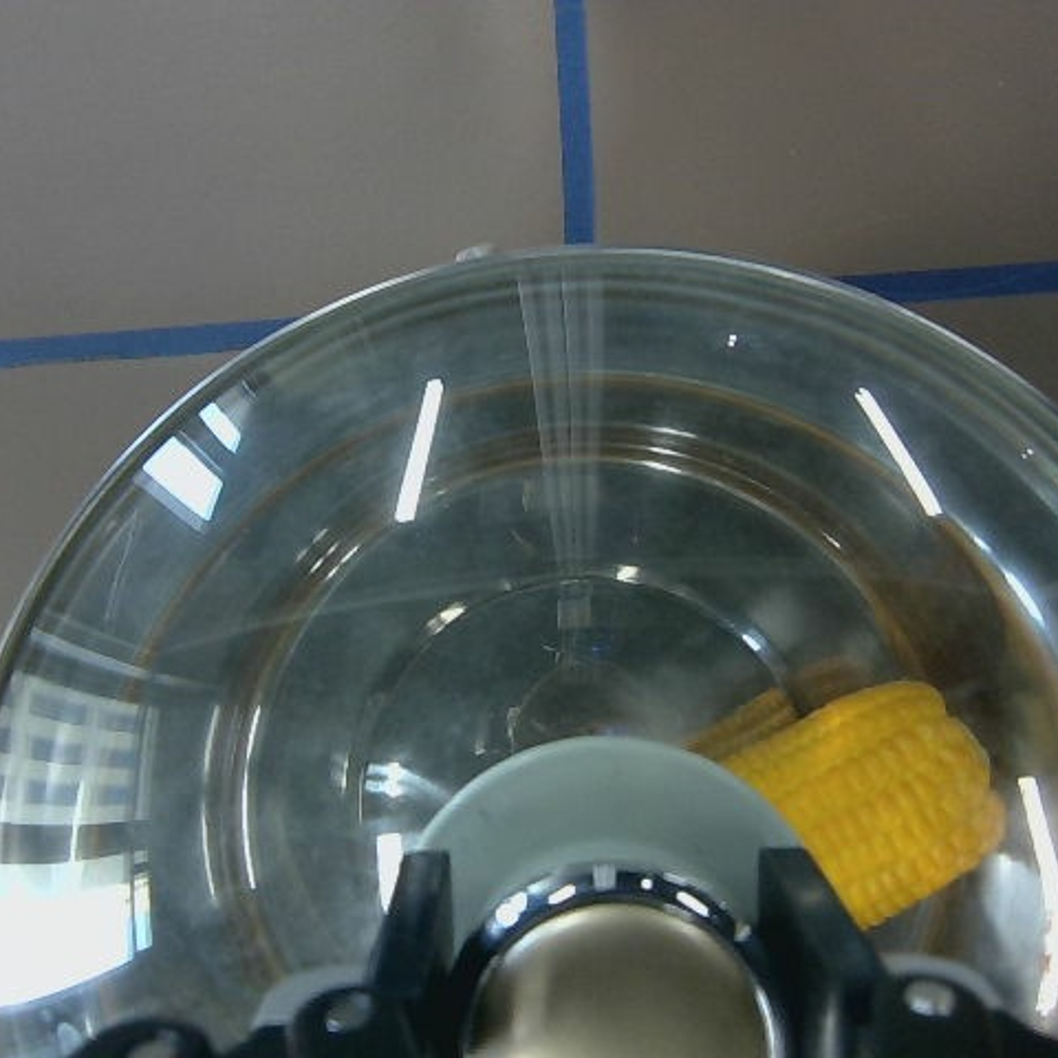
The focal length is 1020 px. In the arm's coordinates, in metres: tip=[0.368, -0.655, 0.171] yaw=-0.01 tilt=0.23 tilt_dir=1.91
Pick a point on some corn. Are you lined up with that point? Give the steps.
Corn: pixel (878, 776)
Going straight down, the gripper lands at: (604, 905)
Error right in the image ≈ 0.061 m
Error up in the image ≈ 0.011 m
Image right, in the arm's axes = (cos(yaw), sin(yaw)) = (cos(-0.01), sin(-0.01)) = (1.000, -0.010)
Image up, in the arm's axes = (-sin(yaw), cos(yaw)) = (0.010, 1.000)
Move = error right * image right + error up * image up = 0.061 * (1.000, -0.010) + 0.011 * (0.010, 1.000) = (0.061, 0.010) m
New position = tip + move = (0.368, -0.655) + (0.061, 0.010) = (0.429, -0.645) m
Distance to move = sqrt(0.061^2 + 0.010^2) = 0.062 m
Lined up (within 0.02 m)? 0.062 >= 0.02, so no
